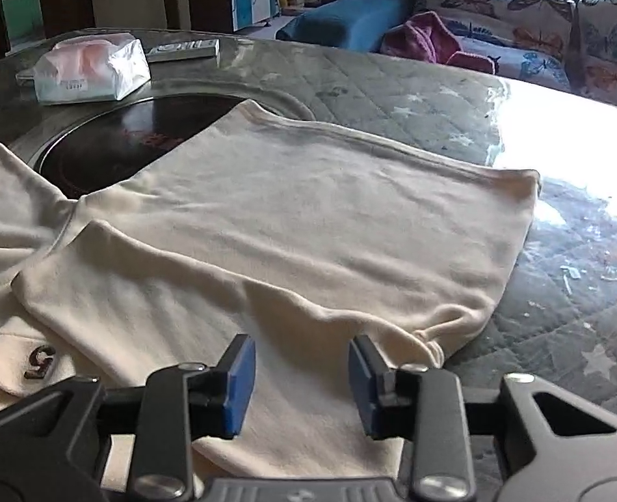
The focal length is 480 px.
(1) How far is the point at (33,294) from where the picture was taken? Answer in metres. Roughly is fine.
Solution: The depth is 0.25 metres.
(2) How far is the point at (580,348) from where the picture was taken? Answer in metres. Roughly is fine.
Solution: The depth is 0.23 metres.
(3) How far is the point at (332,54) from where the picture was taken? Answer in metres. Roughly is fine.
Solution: The depth is 0.63 metres.
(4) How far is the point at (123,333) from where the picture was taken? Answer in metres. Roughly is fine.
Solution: The depth is 0.24 metres.
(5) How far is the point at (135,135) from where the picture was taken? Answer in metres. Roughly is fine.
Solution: The depth is 0.44 metres.
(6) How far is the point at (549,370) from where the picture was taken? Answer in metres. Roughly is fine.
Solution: The depth is 0.22 metres.
